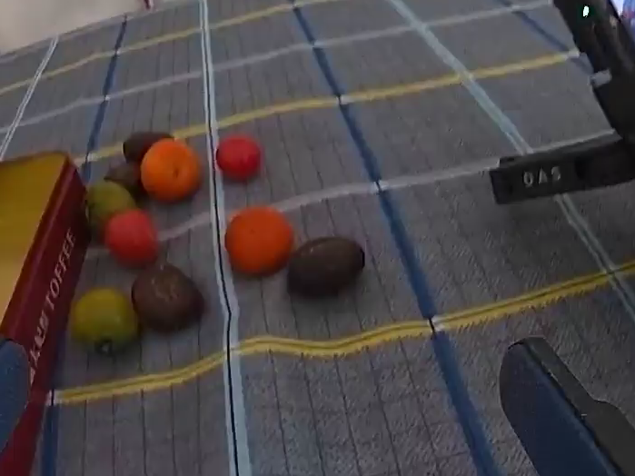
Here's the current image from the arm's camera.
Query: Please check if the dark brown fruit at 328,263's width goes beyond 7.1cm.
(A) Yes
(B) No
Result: (B)
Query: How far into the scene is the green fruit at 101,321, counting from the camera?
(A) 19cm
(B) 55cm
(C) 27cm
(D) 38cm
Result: (C)
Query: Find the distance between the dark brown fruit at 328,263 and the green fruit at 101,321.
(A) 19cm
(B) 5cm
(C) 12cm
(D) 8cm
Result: (C)
